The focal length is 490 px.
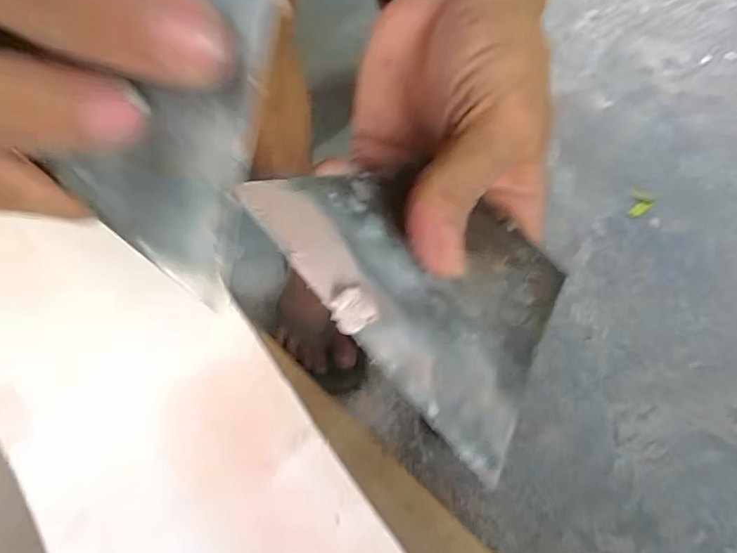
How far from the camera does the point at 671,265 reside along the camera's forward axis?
33.10 inches

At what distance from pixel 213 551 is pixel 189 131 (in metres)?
0.213

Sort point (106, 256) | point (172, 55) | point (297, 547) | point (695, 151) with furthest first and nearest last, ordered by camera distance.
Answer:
point (695, 151) → point (106, 256) → point (297, 547) → point (172, 55)

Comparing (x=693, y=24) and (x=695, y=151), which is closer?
(x=695, y=151)

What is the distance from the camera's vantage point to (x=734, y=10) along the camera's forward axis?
4.245ft

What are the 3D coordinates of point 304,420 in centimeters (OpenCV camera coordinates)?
(-3.3, 7.9, 27.2)

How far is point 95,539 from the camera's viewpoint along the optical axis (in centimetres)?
24.9

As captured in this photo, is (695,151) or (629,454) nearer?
(629,454)

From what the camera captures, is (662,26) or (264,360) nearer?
(264,360)

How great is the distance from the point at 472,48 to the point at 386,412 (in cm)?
61.7

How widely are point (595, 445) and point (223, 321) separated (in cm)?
60.1

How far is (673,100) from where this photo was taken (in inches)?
42.68

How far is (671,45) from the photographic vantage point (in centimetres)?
118.3

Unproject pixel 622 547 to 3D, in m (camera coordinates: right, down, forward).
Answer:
(0.329, 0.349, 0.594)

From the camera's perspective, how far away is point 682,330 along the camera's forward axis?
77.9 centimetres

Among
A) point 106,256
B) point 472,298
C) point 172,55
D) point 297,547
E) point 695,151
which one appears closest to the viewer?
point 172,55

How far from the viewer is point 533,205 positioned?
0.198m

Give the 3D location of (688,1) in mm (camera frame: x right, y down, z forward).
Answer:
(863, -738, 1250)

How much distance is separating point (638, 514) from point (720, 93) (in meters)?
1.030

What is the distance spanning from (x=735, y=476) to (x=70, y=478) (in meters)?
0.777

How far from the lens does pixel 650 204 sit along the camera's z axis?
0.917 meters

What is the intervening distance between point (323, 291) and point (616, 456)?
68.7cm

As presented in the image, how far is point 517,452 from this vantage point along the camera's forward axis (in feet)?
2.239
